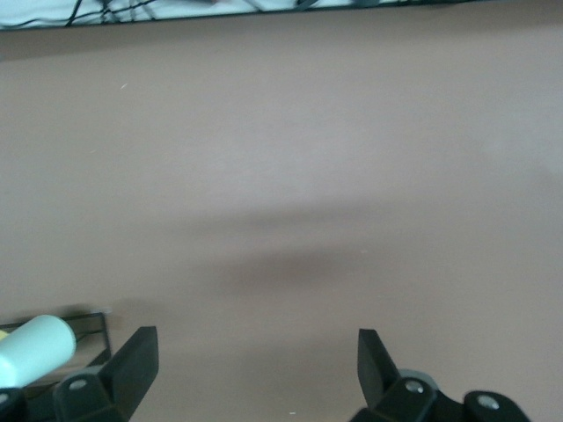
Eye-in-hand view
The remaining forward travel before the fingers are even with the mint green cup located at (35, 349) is 24.1 centimeters.
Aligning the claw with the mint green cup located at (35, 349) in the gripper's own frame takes 29.4 centimeters to the left and 13.8 centimeters down.
